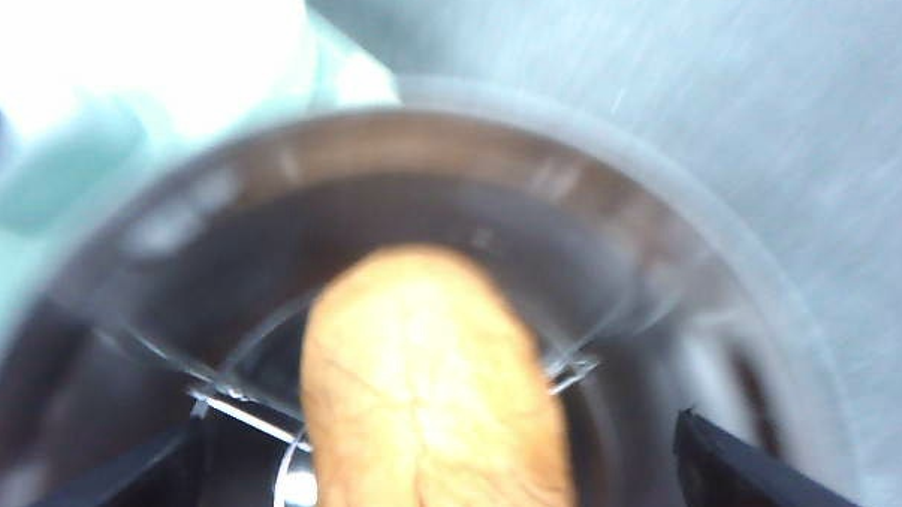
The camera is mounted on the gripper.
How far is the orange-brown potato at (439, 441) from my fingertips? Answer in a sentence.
The gap from the gripper tips to the orange-brown potato at (439, 441) is around 2 mm.

